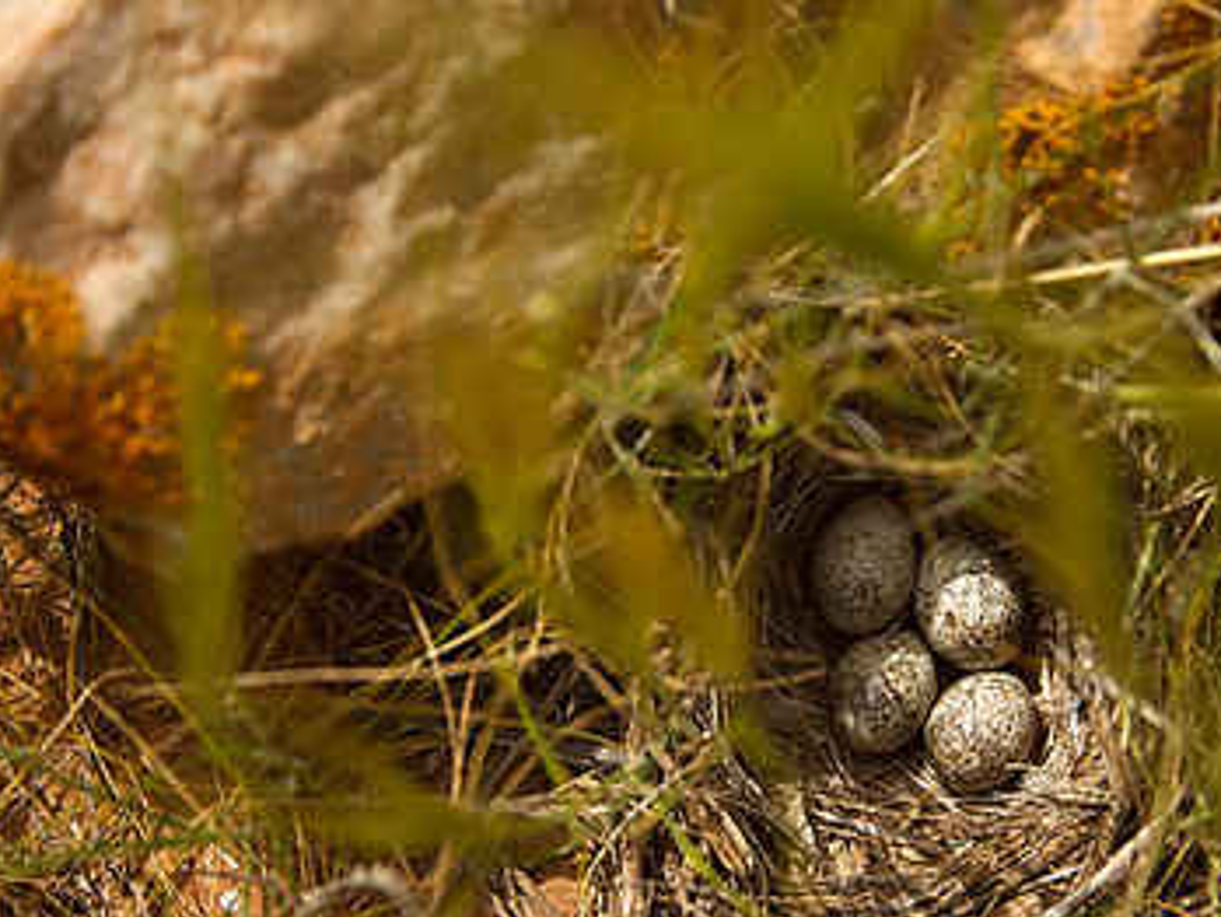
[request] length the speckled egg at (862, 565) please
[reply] 2.1cm
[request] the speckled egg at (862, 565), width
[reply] 1.5cm
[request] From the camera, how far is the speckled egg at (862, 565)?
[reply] 28.3cm
